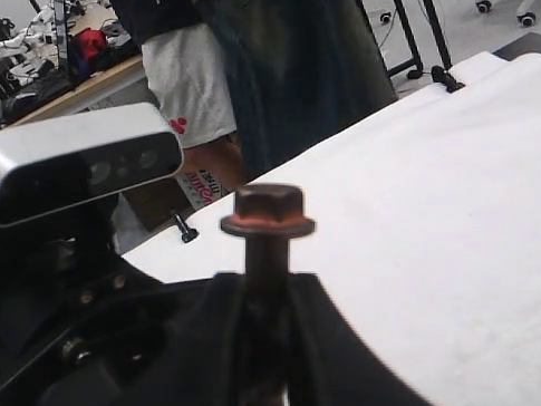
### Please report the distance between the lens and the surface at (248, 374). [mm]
111 mm

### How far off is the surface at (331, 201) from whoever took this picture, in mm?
644 mm

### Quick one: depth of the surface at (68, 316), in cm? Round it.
19 cm

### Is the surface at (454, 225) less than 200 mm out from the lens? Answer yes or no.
No

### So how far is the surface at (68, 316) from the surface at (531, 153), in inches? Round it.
20 in

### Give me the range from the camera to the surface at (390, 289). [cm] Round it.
50 cm

